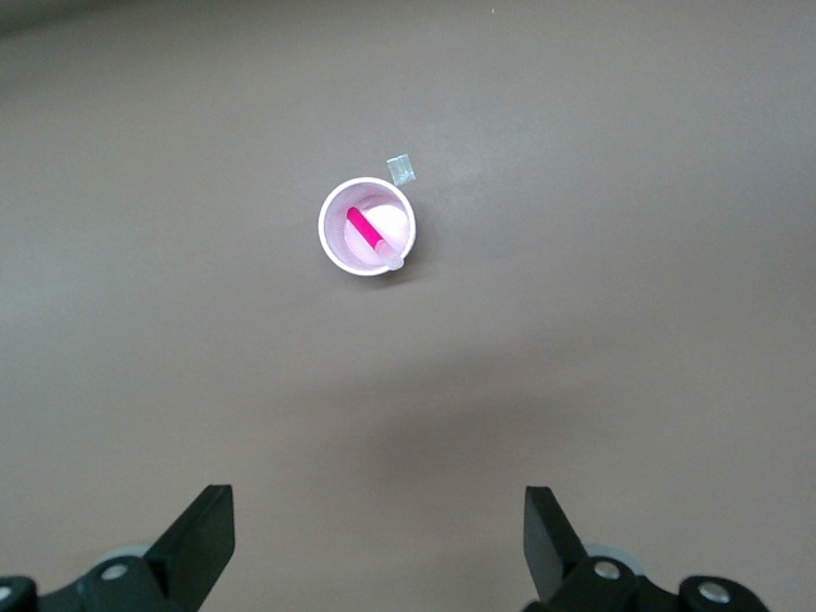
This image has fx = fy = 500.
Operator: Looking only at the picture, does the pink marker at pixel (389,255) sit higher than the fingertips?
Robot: Yes.
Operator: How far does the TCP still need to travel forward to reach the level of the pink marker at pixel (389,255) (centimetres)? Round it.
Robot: 31 centimetres.
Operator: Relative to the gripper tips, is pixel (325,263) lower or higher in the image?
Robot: Higher.
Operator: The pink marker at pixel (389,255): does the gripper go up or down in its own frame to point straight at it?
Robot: Up.
